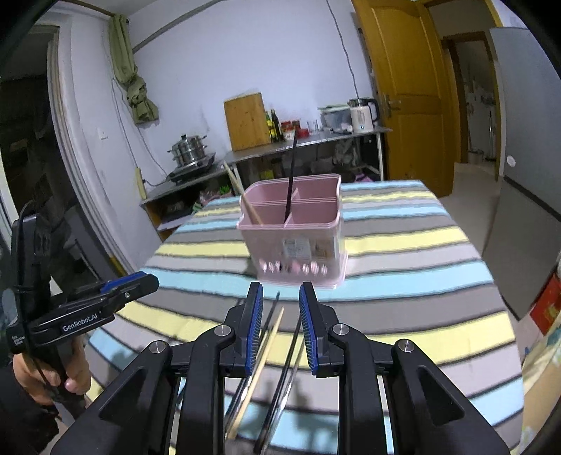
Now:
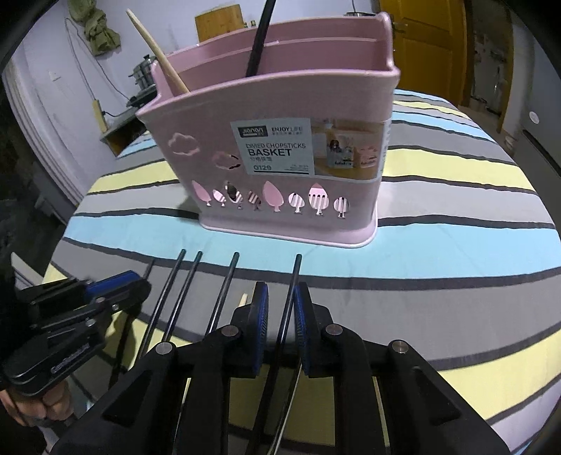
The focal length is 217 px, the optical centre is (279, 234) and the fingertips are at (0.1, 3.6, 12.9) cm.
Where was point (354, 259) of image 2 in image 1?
[331, 293]
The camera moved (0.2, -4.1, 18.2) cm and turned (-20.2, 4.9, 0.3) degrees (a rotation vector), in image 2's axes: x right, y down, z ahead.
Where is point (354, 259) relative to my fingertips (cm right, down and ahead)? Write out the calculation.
Same point in image 1: (331, 293)
Lens distortion: too large to triangulate
Estimated depth ~ 13.3 cm
Right of the camera ~ 4.9 cm
Down from the camera ~ 1.6 cm
From the fingertips = (right, down, depth) - fingertips = (4.9, 1.6, 13.3) - (0.1, 3.6, 12.9) = (4.8, -2.0, 0.4) cm
Is that point where the fingertips would close? no
